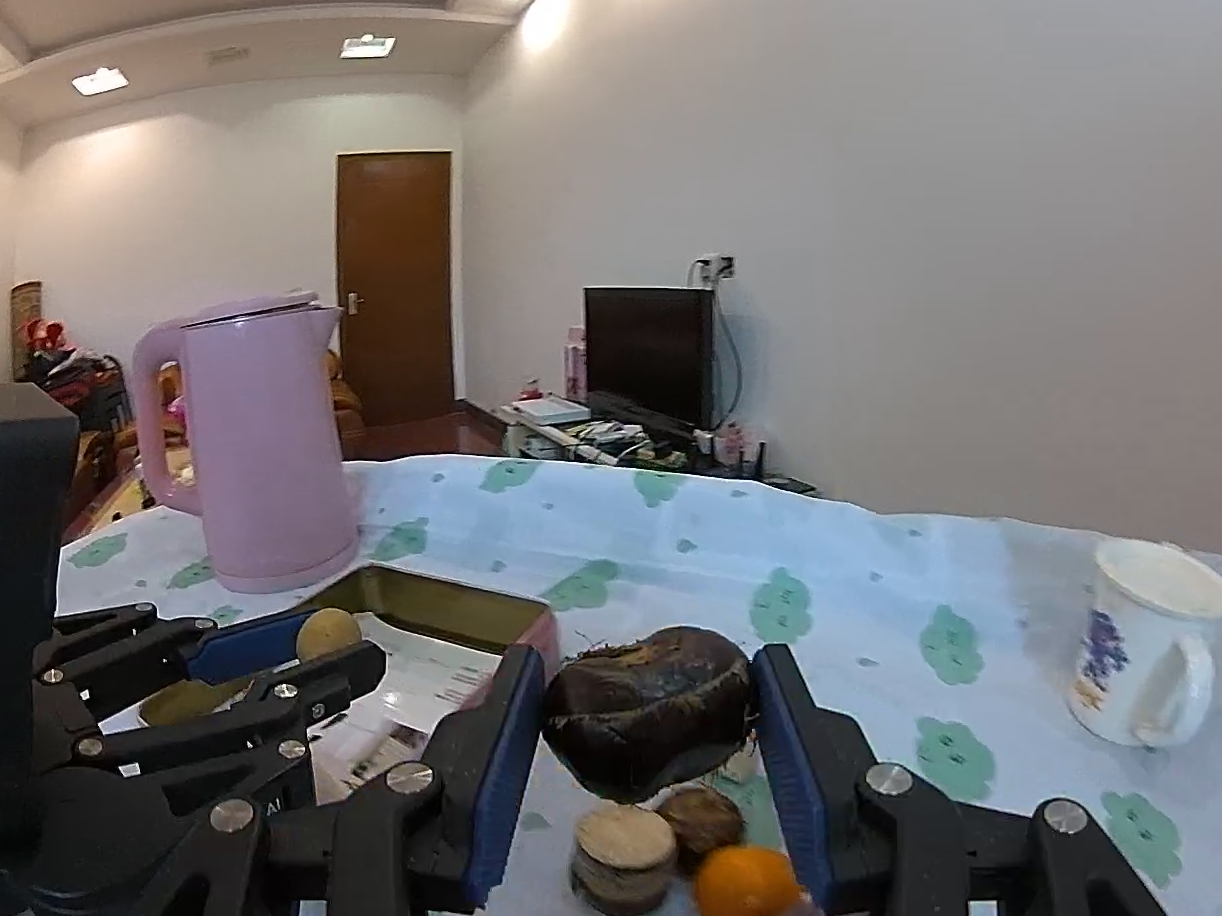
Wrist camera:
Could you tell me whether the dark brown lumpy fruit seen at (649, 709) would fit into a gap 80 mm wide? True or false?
True
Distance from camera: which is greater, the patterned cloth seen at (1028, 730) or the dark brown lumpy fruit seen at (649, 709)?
patterned cloth
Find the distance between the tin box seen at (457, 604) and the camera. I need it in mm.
364
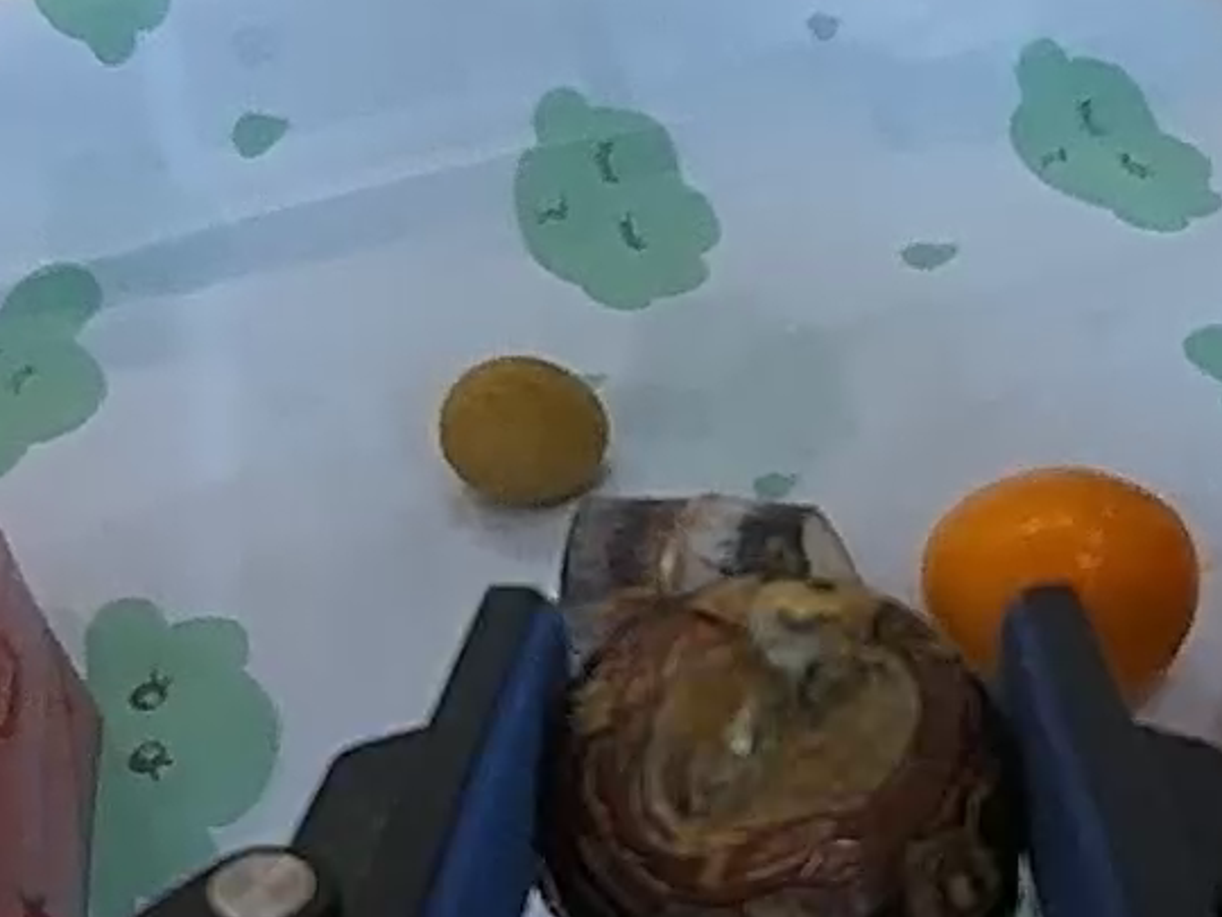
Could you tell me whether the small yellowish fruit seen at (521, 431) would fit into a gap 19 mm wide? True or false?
False
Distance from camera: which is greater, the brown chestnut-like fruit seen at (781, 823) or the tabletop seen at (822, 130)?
tabletop
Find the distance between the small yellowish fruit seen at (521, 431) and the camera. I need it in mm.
233
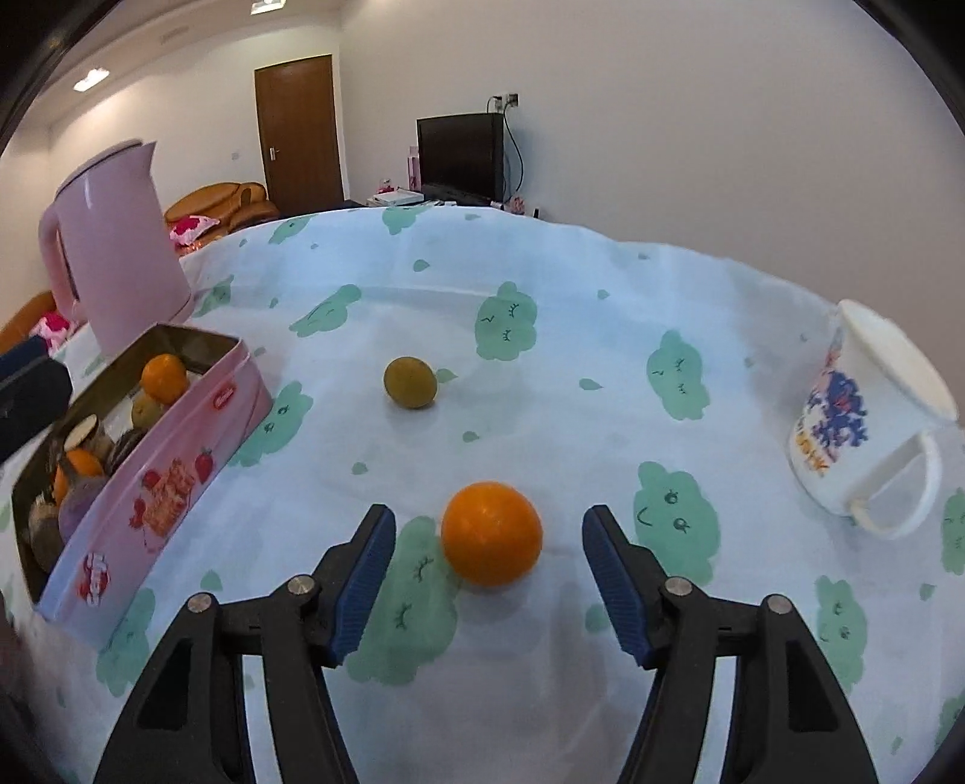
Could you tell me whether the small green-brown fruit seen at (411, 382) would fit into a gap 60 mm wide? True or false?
True
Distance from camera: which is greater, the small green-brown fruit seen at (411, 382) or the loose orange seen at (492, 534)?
small green-brown fruit
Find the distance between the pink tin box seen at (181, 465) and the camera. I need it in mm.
139
